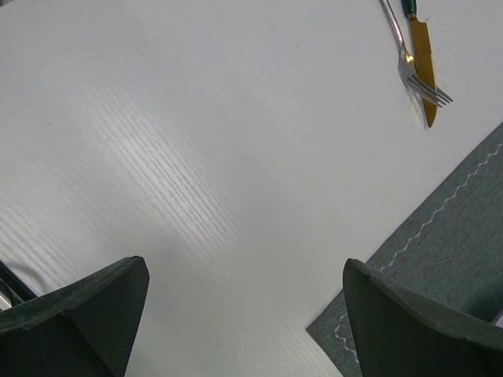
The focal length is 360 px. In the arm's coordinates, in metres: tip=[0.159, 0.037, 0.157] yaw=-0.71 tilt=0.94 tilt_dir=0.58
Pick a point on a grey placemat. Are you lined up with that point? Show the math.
Grey placemat: pixel (467, 251)
Going straight down, the gripper lands at: (185, 241)
Gap right in the picture ≈ 0.322 m
Gap up in the picture ≈ -0.015 m
Picture right, in the arm's axes = (cos(yaw), sin(yaw)) = (cos(-0.71), sin(-0.71)) = (0.758, -0.652)
Picture up, in the arm's axes = (-sin(yaw), cos(yaw)) = (0.652, 0.758)
Move = gap right × picture right + gap up × picture up = 0.322 × (0.758, -0.652) + (-0.015) × (0.652, 0.758) = (0.234, -0.221) m
New position = tip + move = (0.159, 0.037) + (0.234, -0.221) = (0.393, -0.184) m
Distance to move = √(0.234² + (-0.221)²) = 0.322 m
Lined up (within 0.02 m)? 0.322 ≥ 0.02, so no
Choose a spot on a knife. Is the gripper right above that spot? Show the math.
Knife: pixel (419, 29)
Going straight down, the gripper lands at: (185, 241)
Gap right in the picture ≈ 0.235 m
Gap up in the picture ≈ 0.216 m
Picture right, in the arm's axes = (cos(yaw), sin(yaw)) = (cos(-0.71), sin(-0.71)) = (0.758, -0.652)
Picture up, in the arm's axes = (-sin(yaw), cos(yaw)) = (0.652, 0.758)
Move = gap right × picture right + gap up × picture up = 0.235 × (0.758, -0.652) + 0.216 × (0.652, 0.758) = (0.319, 0.011) m
New position = tip + move = (0.159, 0.037) + (0.319, 0.011) = (0.478, 0.048) m
Distance to move = √(0.319² + 0.011²) = 0.319 m
Lined up (within 0.02 m)? 0.319 ≥ 0.02, so no
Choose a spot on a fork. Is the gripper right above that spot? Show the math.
Fork: pixel (437, 96)
Going straight down, the gripper lands at: (185, 241)
Gap right in the picture ≈ 0.252 m
Gap up in the picture ≈ 0.147 m
Picture right, in the arm's axes = (cos(yaw), sin(yaw)) = (cos(-0.71), sin(-0.71)) = (0.758, -0.652)
Picture up, in the arm's axes = (-sin(yaw), cos(yaw)) = (0.652, 0.758)
Move = gap right × picture right + gap up × picture up = 0.252 × (0.758, -0.652) + 0.147 × (0.652, 0.758) = (0.287, -0.053) m
New position = tip + move = (0.159, 0.037) + (0.287, -0.053) = (0.446, -0.016) m
Distance to move = √(0.287² + (-0.053)²) = 0.292 m
Lined up (within 0.02 m)? 0.292 ≥ 0.02, so no
